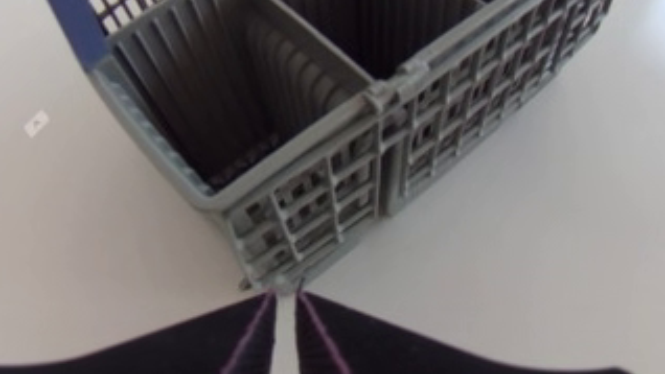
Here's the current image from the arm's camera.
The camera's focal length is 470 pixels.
Which is closer to the camera if you compare the spot at pixel (597, 126) and the spot at pixel (567, 295)?
the spot at pixel (567, 295)
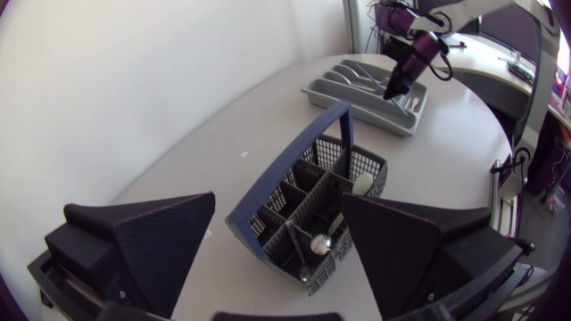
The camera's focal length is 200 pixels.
Which is closer to the camera if you compare the spot at pixel (426, 265) and the spot at pixel (287, 31)?
the spot at pixel (426, 265)
